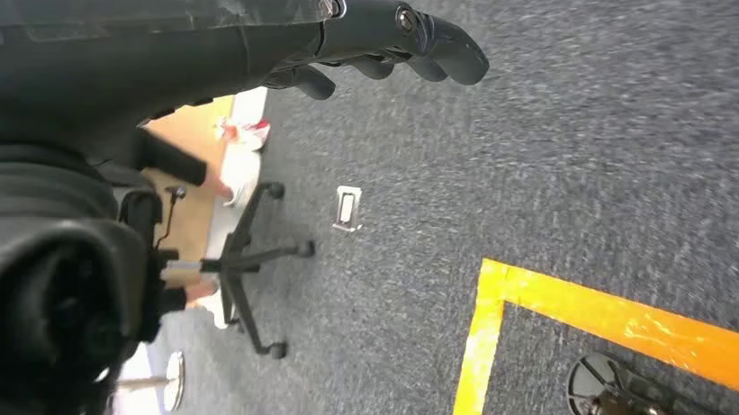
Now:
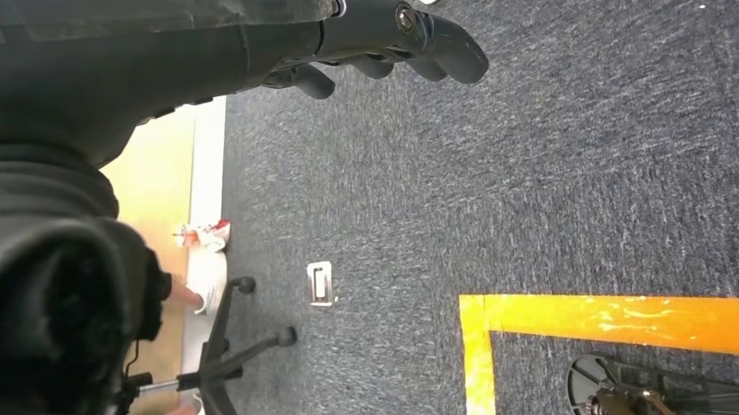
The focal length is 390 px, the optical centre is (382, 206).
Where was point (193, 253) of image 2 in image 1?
[231, 147]
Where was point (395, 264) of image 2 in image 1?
[426, 209]
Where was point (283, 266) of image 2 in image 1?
[314, 182]
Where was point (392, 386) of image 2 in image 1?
[396, 322]
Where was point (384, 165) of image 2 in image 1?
[438, 105]
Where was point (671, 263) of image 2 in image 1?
[727, 292]
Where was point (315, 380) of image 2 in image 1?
[324, 295]
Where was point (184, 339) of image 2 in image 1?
[211, 225]
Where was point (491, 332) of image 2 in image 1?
[506, 302]
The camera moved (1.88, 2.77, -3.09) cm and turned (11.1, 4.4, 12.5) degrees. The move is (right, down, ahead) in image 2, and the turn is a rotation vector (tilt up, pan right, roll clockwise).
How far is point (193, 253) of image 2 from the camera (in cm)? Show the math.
Match in image 1: (231, 147)
Lens distortion: small
Without the rotation = (231, 147) rotated by (-11.1, -4.4, -12.5) degrees = (195, 260)
Disparity in y = 260 − 253 = 7 px, too small to triangulate
Depth ≈ 186.2 cm
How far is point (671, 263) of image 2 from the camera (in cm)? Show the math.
Match in image 1: (727, 292)
Lens distortion: small
Without the rotation = (727, 292) rotated by (-11.1, -4.4, -12.5) degrees = (708, 292)
Disparity in x = 708 − 671 = 37 px
Pixels from centre = 708 − 382 = 326 px
Depth = (focal length × move right − pixels from centre × move ahead) / disparity = (390 × 1.88 − 326 × (-3.09)) / 37 = (733.2 − (-1007.34)) / 37 = 1740.54 / 37 = 47.0 cm
